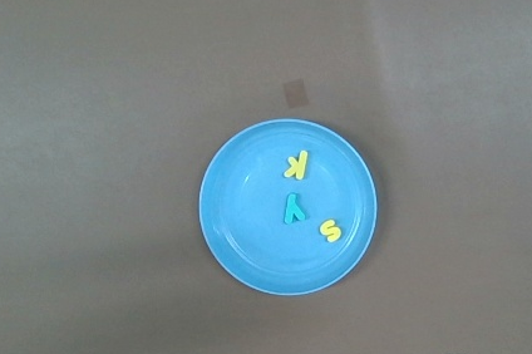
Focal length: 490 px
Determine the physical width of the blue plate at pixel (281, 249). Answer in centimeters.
19.7 centimeters.
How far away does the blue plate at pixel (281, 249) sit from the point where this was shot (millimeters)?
564 millimeters.
